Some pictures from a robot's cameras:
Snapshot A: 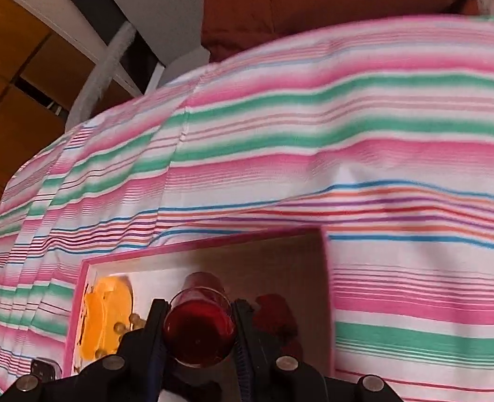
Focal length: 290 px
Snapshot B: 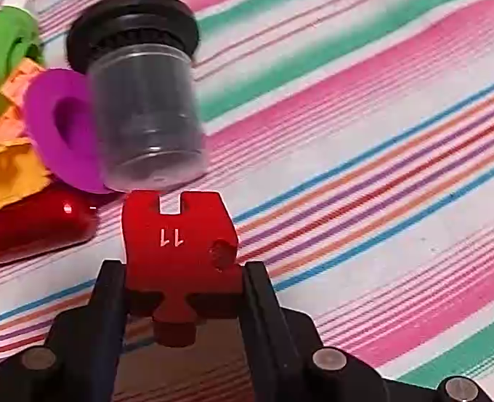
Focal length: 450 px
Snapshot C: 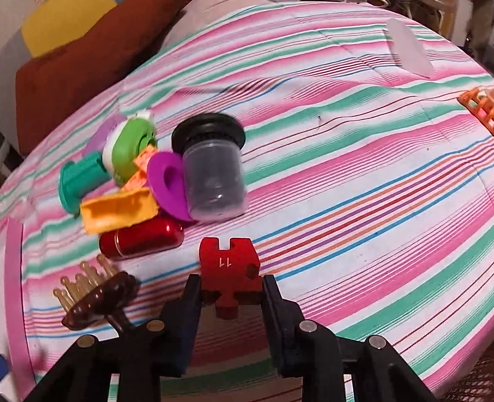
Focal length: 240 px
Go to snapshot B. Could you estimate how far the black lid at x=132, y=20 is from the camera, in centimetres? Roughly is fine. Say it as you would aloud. fifteen centimetres
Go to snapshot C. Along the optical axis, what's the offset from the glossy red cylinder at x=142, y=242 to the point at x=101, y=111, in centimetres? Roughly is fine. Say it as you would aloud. fourteen centimetres
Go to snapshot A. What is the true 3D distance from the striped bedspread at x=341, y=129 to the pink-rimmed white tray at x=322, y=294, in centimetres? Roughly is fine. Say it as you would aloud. eleven centimetres
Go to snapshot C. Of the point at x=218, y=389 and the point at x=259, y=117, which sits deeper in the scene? the point at x=259, y=117
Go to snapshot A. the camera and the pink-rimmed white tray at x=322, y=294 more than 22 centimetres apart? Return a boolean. false
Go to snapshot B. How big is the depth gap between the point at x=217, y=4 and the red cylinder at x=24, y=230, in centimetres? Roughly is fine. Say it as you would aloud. five centimetres
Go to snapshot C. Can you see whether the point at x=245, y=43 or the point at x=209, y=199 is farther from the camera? the point at x=245, y=43
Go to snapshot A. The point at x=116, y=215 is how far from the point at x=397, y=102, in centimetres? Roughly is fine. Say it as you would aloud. twenty-five centimetres
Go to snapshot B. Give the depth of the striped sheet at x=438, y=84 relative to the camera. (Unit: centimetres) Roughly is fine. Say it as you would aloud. sixteen centimetres
